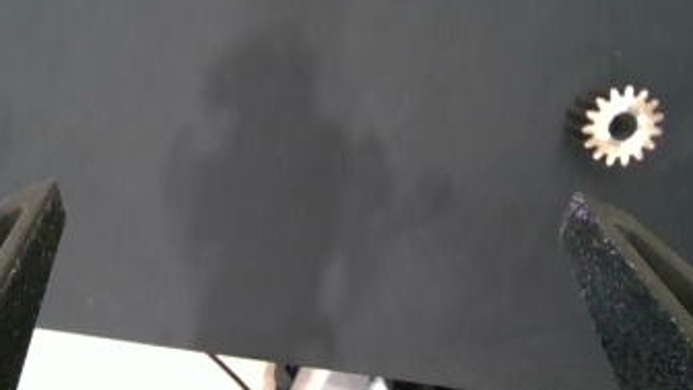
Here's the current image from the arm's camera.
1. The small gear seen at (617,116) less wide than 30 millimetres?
no
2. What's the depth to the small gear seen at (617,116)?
Estimated at 35.4 centimetres.
